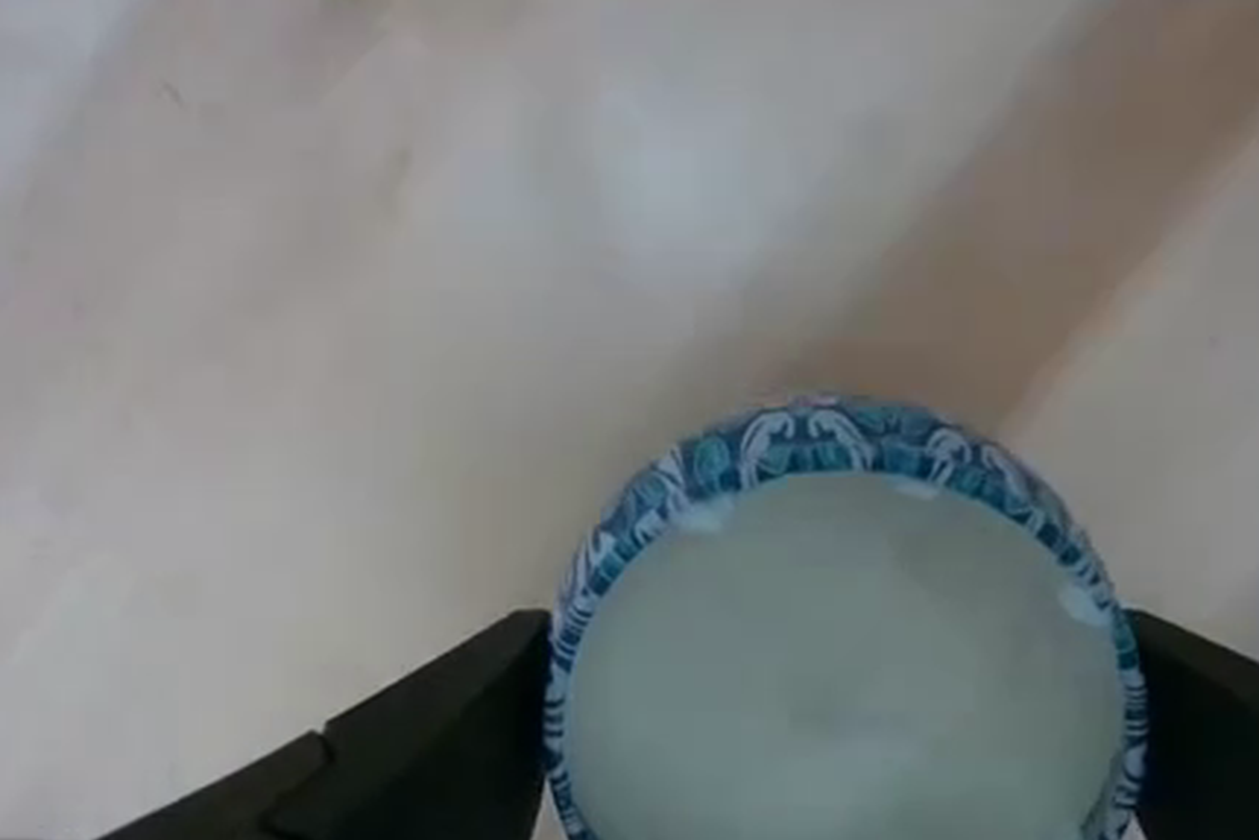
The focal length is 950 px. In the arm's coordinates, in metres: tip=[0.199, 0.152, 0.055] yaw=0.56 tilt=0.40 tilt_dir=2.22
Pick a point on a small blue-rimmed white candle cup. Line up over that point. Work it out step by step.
Small blue-rimmed white candle cup: pixel (847, 724)
Going straight down, the gripper lands at: (835, 668)
Error right in the picture ≈ 0.001 m
Error up in the picture ≈ -0.004 m
Picture right, in the arm's axes = (cos(yaw), sin(yaw)) = (cos(0.56), sin(0.56)) = (0.847, 0.531)
Picture up, in the arm's axes = (-sin(yaw), cos(yaw)) = (-0.531, 0.847)
Move = error right × picture right + error up × picture up = 0.001 × (0.847, 0.531) + (-0.004) × (-0.531, 0.847) = (0.003, -0.003) m
Target = tip + move = (0.199, 0.152) + (0.003, -0.003) = (0.202, 0.149) m
Length of the move = √(0.003² + (-0.003)²) = 0.004 m
Lined up to begin with (within 0.02 m)? 0.004 < 0.02, so yes
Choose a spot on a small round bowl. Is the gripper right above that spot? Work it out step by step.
Small round bowl: pixel (815, 434)
Going straight down, the gripper lands at: (835, 668)
Error right in the picture ≈ -0.003 m
Error up in the picture ≈ 0.024 m
Picture right, in the arm's axes = (cos(yaw), sin(yaw)) = (cos(0.56), sin(0.56)) = (0.847, 0.531)
Picture up, in the arm's axes = (-sin(yaw), cos(yaw)) = (-0.531, 0.847)
Move = error right × picture right + error up × picture up = -0.003 × (0.847, 0.531) + 0.024 × (-0.531, 0.847) = (-0.015, 0.019) m
Target = tip + move = (0.199, 0.152) + (-0.015, 0.019) = (0.184, 0.171) m
Length of the move = √((-0.015)² + 0.019²) = 0.024 m
Lined up (within 0.02 m)? 0.024 ≥ 0.02, so no
